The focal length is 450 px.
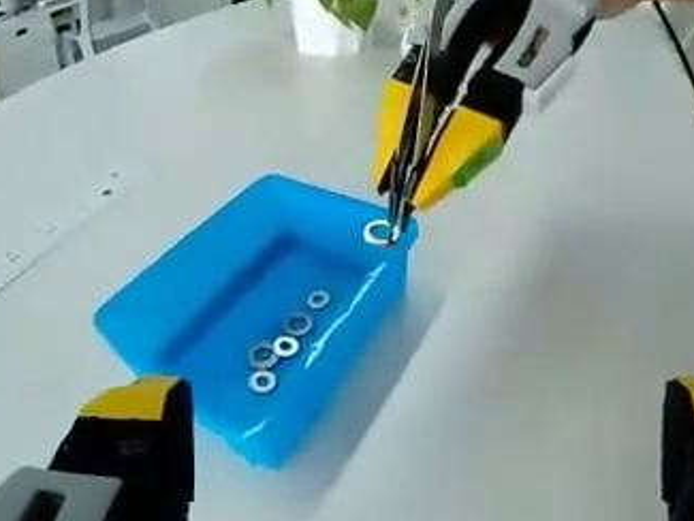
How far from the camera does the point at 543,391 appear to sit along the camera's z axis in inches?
9.01

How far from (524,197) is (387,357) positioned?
20.1cm

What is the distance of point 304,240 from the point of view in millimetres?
329

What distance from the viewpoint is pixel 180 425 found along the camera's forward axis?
0.096 m

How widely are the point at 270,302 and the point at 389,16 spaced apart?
711 millimetres

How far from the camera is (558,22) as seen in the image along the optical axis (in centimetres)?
16.4

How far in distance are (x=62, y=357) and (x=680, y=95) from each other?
33.39 inches

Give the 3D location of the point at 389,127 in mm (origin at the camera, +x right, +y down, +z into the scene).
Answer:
(18, -57, 185)

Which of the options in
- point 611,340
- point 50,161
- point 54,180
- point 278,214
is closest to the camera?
point 611,340

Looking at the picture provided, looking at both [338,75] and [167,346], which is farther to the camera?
[338,75]

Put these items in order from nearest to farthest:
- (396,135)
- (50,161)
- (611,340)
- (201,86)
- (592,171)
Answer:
(396,135) → (611,340) → (592,171) → (50,161) → (201,86)

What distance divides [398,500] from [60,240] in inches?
13.57

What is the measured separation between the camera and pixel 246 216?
304 millimetres

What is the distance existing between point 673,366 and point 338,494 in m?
0.209

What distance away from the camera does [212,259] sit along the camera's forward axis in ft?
0.942

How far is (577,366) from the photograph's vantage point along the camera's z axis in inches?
9.34

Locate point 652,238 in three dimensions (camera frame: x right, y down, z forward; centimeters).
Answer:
(24.8, -1.0, 31.0)

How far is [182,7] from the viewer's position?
8.495ft

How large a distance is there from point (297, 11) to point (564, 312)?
0.629m

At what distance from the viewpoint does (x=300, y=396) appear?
0.201 metres

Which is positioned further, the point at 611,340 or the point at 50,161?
the point at 50,161

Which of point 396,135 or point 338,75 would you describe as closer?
point 396,135

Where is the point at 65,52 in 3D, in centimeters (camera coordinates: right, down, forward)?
(-168.1, -106.6, 201.8)
